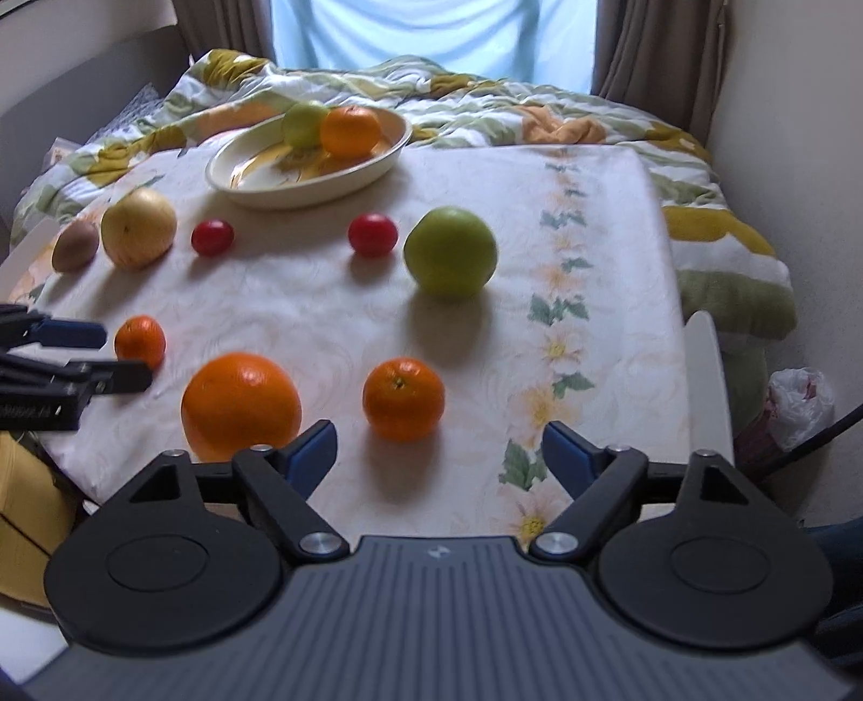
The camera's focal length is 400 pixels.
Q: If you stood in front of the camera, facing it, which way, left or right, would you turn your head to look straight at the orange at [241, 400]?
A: right
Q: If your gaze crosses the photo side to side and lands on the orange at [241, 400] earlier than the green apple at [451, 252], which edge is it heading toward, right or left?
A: right
